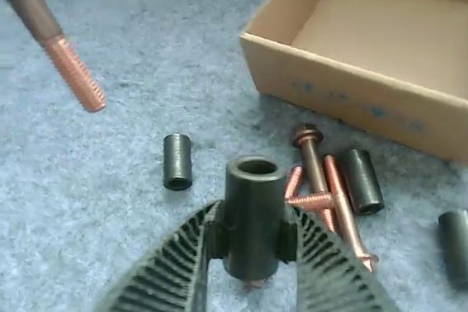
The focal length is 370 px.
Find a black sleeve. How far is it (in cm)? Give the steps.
Location: (251, 195)
Edges: (249, 281), (257, 155)
Size in pixels = sqrt((257 - 249)^2 + (281 - 155)^2) = 126 px
Physical size: about 3.9 cm
Depth = focal length * physical size / size in pixels = 370 * 3.9 / 126 = 11.5 cm
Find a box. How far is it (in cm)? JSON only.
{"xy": [371, 104], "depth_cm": 21.0}
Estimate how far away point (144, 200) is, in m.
0.243
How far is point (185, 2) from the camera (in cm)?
34.4
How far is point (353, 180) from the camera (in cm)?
21.0
